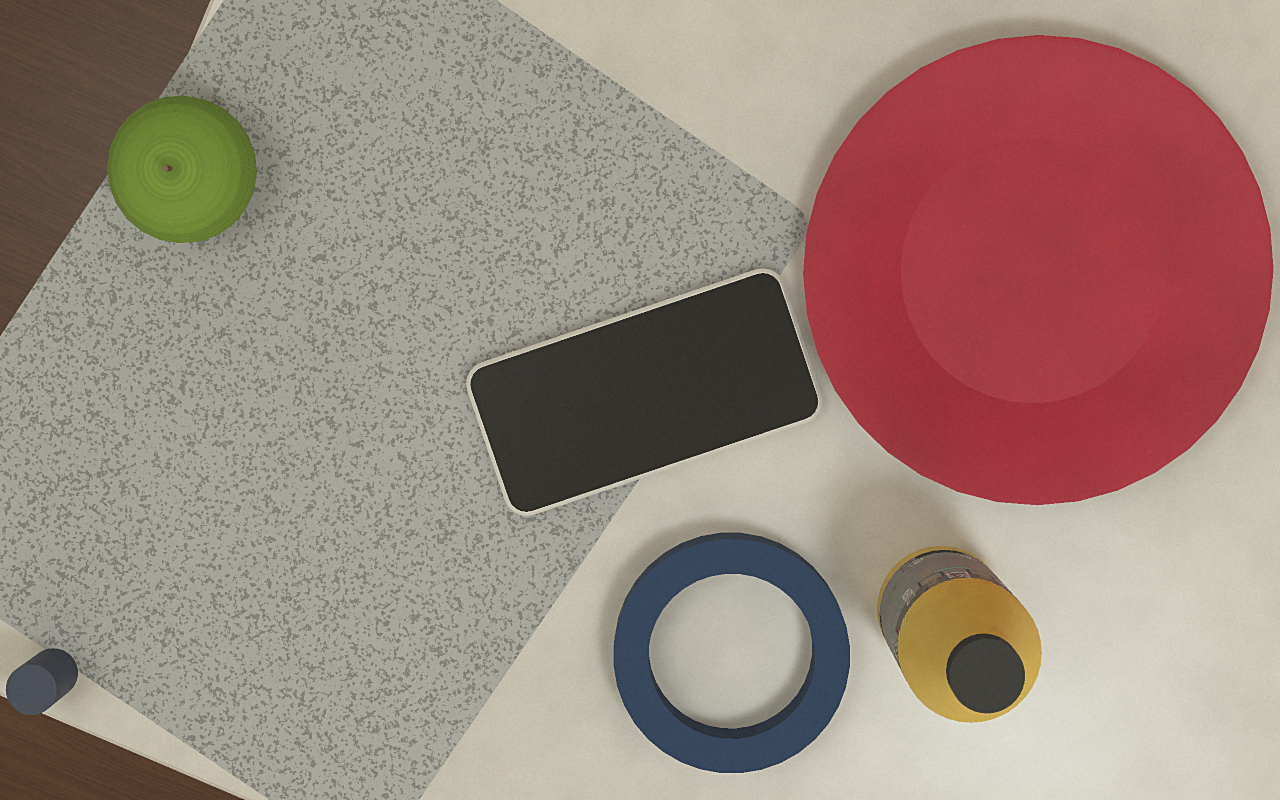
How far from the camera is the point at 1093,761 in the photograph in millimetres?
1215

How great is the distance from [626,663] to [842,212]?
0.745 ft

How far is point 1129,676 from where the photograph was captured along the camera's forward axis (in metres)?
1.212

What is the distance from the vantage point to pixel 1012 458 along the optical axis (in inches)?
46.88

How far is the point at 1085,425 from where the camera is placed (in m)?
1.193

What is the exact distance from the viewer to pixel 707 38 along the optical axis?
1.191m

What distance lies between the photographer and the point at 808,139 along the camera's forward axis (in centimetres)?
119.4

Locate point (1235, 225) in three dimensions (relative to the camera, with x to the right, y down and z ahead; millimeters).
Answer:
(269, -79, 1180)

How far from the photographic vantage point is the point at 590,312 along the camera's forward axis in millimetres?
1201

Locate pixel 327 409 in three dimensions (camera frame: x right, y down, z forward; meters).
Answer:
(-0.144, 0.004, 1.205)

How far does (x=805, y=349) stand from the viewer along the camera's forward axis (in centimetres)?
119.4

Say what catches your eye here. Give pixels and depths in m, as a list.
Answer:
- cylinder (41, 681): 1.172 m
- phone (644, 392): 1.195 m

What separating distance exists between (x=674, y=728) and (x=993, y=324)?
0.235 metres

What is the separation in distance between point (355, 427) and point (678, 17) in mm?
240

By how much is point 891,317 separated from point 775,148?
94 mm
